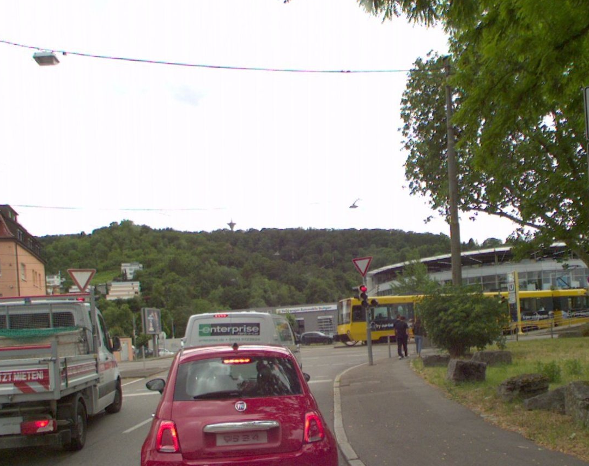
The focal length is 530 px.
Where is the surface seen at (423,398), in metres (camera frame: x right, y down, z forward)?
(2.52, 3.15, 9.79)

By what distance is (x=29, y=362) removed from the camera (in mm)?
8102

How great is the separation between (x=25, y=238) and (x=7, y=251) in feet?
23.3

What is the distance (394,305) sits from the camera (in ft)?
131

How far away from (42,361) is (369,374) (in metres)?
9.67

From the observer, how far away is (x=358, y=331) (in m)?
36.0

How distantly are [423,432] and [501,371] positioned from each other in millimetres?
6291

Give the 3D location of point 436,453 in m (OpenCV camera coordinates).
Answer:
(1.66, 2.50, 5.71)

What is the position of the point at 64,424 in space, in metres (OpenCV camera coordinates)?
(-2.99, 2.45, 6.66)

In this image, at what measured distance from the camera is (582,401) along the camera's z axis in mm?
6160

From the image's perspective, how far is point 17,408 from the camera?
21.2 ft

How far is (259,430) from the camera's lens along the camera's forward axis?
3990 mm

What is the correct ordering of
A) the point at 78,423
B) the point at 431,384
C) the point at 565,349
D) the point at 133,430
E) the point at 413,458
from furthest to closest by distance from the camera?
the point at 565,349, the point at 431,384, the point at 133,430, the point at 78,423, the point at 413,458

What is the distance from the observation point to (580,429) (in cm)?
596

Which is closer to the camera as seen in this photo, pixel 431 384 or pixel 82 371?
pixel 82 371

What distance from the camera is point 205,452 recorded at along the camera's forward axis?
152 inches

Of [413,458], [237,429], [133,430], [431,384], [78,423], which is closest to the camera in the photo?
[237,429]

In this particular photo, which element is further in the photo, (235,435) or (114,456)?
(114,456)

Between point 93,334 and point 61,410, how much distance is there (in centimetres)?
139

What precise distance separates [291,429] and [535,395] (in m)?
5.56

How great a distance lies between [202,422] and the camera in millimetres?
3983

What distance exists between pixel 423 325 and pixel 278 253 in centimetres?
3078

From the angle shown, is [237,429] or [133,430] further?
[133,430]
